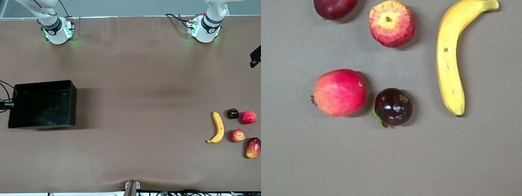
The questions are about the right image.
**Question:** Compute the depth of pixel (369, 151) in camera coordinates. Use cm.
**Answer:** 65.9 cm.

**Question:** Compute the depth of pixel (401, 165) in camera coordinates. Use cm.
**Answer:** 64.6 cm.

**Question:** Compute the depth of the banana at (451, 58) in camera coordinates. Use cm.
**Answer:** 59.0 cm.

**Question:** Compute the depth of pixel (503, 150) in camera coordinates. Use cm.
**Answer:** 60.6 cm.

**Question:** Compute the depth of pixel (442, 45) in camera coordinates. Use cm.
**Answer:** 59.0 cm.

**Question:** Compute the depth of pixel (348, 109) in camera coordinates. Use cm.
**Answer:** 61.1 cm.

